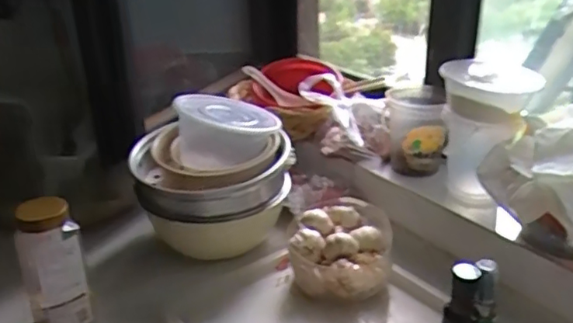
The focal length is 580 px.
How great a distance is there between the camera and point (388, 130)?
1033 mm

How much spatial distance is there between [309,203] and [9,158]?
20.67 inches

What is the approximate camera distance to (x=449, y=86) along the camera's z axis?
870mm

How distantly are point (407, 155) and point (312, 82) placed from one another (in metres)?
0.245

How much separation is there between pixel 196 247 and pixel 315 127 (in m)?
0.334

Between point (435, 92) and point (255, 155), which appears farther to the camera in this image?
point (435, 92)

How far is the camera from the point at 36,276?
0.771 m

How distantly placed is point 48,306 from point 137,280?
18.9 cm

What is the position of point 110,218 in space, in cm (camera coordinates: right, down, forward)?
(-33.8, 11.0, 111.4)

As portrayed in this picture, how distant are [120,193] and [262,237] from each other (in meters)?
0.273

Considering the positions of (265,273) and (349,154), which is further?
(349,154)

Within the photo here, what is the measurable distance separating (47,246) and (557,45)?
2.484 meters

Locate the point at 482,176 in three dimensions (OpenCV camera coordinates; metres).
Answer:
(0.273, 0.021, 0.807)

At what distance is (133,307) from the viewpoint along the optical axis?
904mm

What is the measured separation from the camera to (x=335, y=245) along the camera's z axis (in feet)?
2.824

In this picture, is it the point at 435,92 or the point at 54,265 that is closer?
the point at 54,265

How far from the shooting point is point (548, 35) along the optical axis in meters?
2.556

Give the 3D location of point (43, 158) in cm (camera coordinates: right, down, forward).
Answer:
(-40.1, -0.6, 95.8)

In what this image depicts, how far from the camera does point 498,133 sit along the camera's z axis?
87.2cm

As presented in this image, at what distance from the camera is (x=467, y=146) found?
0.879 meters

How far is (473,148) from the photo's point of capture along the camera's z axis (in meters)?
0.879

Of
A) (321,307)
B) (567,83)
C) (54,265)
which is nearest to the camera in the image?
(54,265)

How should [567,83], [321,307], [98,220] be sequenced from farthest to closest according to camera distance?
1. [567,83]
2. [98,220]
3. [321,307]
